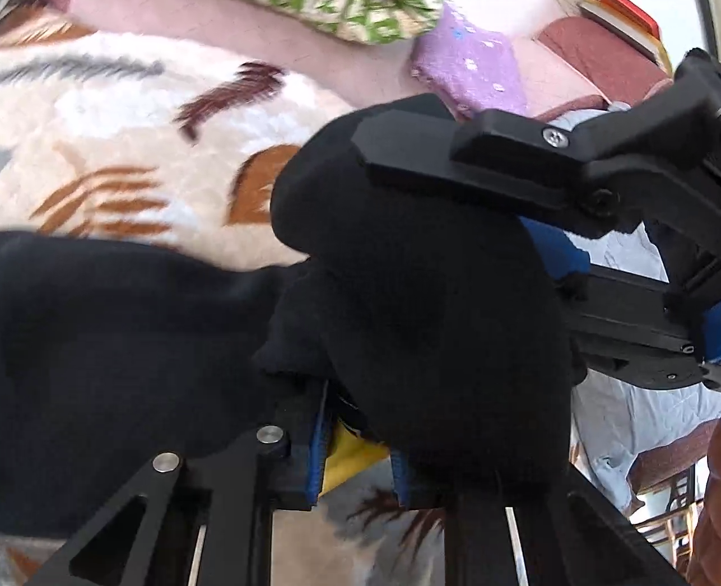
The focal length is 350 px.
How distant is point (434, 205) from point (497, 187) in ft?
0.042

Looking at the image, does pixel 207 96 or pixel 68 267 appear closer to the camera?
pixel 68 267

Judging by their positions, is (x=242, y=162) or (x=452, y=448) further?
(x=242, y=162)

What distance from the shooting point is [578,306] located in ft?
0.286

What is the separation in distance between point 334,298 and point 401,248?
0.023 meters

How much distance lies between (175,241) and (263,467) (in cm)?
16.1

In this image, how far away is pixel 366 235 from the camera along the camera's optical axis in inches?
2.73

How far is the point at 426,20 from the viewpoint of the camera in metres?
0.282

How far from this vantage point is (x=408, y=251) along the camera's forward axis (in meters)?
0.067

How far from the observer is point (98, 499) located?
0.089m

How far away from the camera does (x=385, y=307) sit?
7.5 cm

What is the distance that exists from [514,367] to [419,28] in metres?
0.389

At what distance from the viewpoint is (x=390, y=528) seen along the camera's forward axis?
0.163 meters

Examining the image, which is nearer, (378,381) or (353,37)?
(378,381)

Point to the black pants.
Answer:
(92, 325)

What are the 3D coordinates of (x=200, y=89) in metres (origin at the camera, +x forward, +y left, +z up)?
(0.273, 0.159, 0.200)

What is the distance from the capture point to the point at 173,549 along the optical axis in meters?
0.048

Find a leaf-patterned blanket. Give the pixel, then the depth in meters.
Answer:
(92, 147), 0.169 meters

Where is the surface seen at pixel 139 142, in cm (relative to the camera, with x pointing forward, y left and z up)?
(19.8, 16.3, 10.9)

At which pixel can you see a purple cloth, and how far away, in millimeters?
[468,61], 442 millimeters
